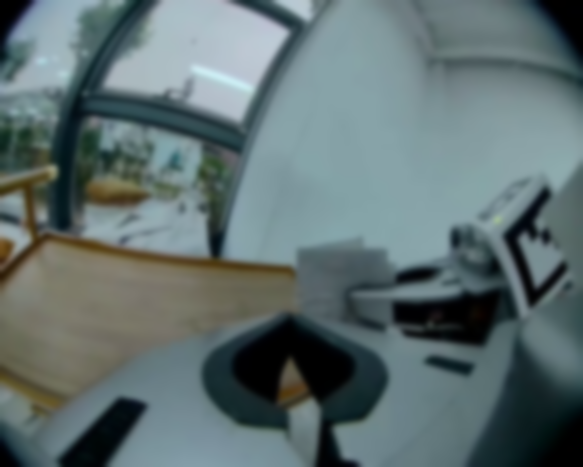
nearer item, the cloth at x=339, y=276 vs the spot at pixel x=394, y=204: the cloth at x=339, y=276
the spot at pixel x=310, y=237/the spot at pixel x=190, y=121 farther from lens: the spot at pixel x=190, y=121
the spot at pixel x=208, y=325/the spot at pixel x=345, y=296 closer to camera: the spot at pixel x=345, y=296
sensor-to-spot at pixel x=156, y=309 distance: 6.1 in
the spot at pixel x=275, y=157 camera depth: 20.4 in
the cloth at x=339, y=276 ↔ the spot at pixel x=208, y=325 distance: 7.5 in
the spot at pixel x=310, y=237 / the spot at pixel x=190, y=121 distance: 26.4 in
